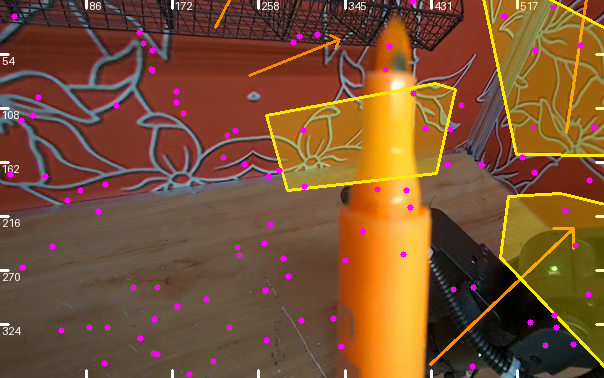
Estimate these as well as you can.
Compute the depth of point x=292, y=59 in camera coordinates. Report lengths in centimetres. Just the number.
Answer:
57.5
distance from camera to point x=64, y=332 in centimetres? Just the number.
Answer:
42.2
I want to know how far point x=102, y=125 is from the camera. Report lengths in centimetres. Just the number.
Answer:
53.8
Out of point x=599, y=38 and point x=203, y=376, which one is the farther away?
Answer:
point x=599, y=38
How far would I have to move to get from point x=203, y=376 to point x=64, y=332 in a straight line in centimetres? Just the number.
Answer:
15.5
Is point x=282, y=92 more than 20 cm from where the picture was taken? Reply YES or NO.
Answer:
YES.
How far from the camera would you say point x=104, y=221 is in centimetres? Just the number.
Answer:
54.4
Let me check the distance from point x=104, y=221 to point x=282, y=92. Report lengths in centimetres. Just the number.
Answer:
31.2
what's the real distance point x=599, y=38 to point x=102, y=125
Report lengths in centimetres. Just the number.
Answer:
84.6
